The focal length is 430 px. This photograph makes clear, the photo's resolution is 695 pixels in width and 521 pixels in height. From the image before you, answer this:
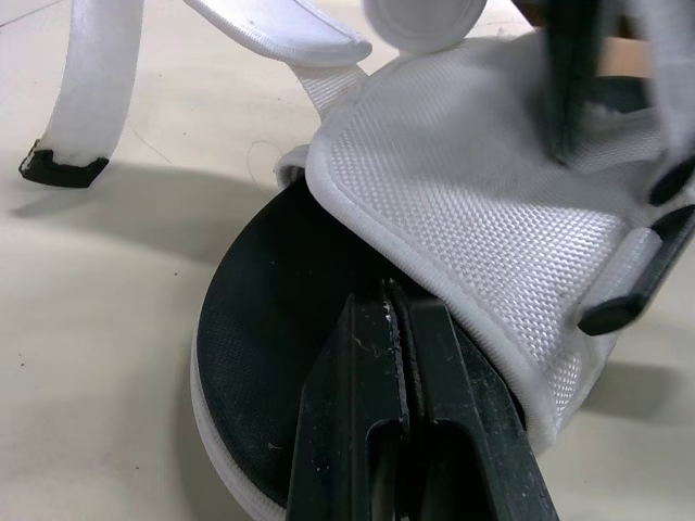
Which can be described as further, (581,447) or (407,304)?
(581,447)

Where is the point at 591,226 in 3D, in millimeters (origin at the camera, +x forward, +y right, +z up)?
(97, 56, 8)

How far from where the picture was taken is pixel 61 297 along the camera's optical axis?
12.0cm

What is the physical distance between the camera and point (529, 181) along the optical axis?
0.10 metres

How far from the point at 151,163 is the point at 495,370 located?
150 millimetres

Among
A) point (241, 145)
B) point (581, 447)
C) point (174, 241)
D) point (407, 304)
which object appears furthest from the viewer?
point (241, 145)

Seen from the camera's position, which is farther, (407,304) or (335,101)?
(335,101)

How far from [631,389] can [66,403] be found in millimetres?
146

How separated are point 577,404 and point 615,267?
3.0 cm

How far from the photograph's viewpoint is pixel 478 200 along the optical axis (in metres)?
0.10

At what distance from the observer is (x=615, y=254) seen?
9.3cm

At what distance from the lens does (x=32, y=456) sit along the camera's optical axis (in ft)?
0.30

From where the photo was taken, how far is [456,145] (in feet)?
0.35

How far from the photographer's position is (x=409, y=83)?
11.8 cm

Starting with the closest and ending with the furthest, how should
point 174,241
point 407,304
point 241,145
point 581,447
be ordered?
point 407,304 → point 581,447 → point 174,241 → point 241,145

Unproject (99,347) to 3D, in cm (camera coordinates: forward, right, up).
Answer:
(10.9, -6.5, -2.3)

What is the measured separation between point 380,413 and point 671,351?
11.9cm

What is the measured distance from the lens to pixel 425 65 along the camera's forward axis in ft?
0.40

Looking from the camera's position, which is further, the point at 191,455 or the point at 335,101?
the point at 335,101

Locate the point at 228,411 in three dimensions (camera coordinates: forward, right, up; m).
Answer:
(0.087, -0.025, -0.031)

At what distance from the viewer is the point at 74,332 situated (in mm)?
112

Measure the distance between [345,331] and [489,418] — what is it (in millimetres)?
26
